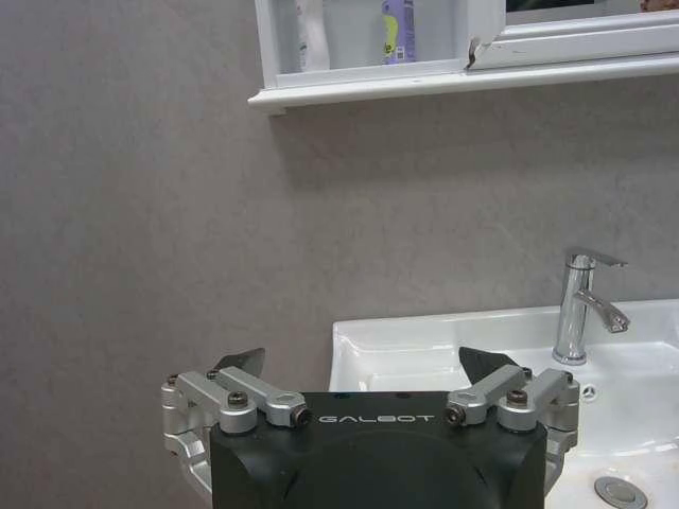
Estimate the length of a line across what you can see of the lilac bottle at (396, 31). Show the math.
Real size ~ 4.0 cm
Edges: (385, 32), (413, 31)
Size in pixels = sqrt((413 - 385)**2 + (32 - 31)**2) = 28 px
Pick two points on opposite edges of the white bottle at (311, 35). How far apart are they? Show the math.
Real size ~ 3.6 cm
Edges: (300, 36), (325, 34)
Size in pixels = sqrt((325 - 300)**2 + (36 - 34)**2) = 25 px
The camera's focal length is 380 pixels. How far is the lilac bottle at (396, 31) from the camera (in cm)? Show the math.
Distance from the camera = focal length * real size / size in pixels = 380 * 4.0 / 28 = 54.3 cm
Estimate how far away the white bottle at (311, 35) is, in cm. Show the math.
Distance from the camera = focal length * real size / size in pixels = 380 * 3.6 / 25 = 54.7 cm
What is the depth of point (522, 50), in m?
0.485
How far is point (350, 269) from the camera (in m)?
0.671
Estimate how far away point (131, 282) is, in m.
0.687
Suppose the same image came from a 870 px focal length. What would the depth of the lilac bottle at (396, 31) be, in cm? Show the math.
Distance from the camera = focal length * real size / size in pixels = 870 * 4.0 / 28 = 124.3 cm
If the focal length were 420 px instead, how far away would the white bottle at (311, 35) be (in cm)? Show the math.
Distance from the camera = focal length * real size / size in pixels = 420 * 3.6 / 25 = 60.5 cm
